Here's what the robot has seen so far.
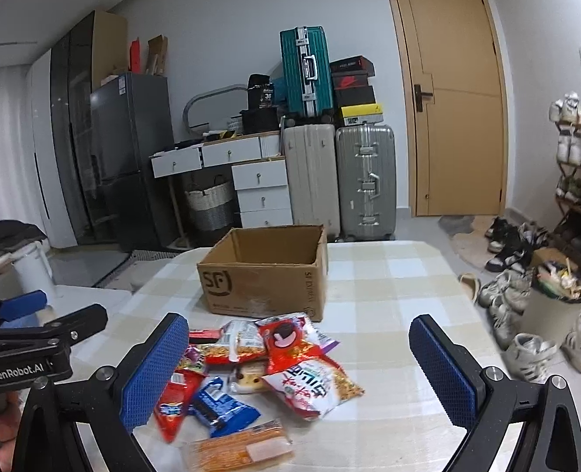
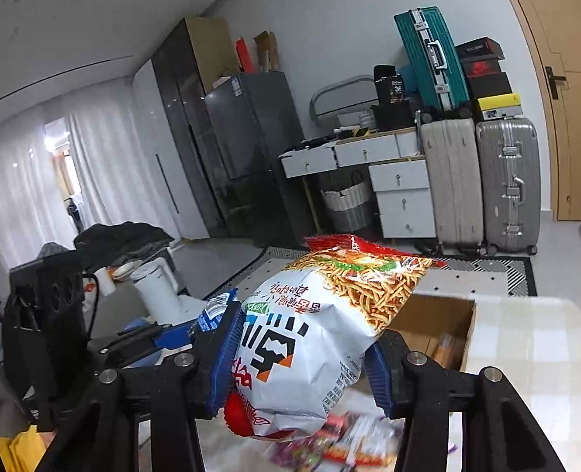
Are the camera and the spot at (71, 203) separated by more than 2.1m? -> Yes.
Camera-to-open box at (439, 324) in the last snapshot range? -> The depth is 0.403m.
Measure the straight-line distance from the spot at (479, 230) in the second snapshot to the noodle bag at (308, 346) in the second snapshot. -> roughly 1.619m
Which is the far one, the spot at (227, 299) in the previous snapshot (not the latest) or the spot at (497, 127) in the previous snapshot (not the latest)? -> The spot at (497, 127) in the previous snapshot (not the latest), it's more distant.
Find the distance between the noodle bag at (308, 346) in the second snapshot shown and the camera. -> Somewhere near 0.079m.
